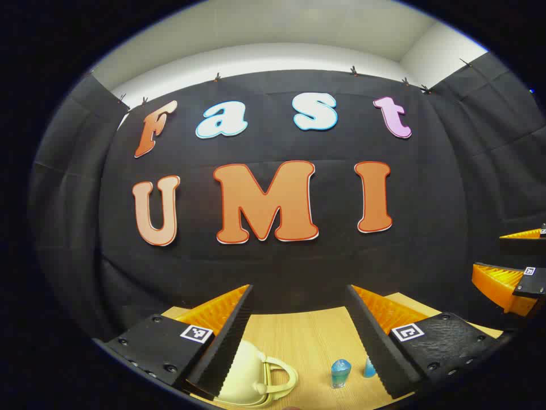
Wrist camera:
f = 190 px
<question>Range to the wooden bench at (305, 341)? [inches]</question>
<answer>The distance from the camera to the wooden bench at (305, 341) is 18.0 in.</answer>
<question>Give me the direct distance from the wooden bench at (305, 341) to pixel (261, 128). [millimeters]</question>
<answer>A straight line from the wooden bench at (305, 341) to pixel (261, 128) would be 947 mm long.</answer>
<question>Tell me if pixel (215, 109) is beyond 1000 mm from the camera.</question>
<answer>Nope</answer>
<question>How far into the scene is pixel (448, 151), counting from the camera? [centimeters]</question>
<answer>In camera coordinates, pixel (448, 151) has a depth of 62.5 cm.</answer>
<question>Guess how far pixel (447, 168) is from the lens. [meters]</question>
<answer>In camera coordinates, pixel (447, 168) has a depth of 0.623 m.</answer>
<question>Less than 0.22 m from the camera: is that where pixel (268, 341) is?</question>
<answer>Nope</answer>
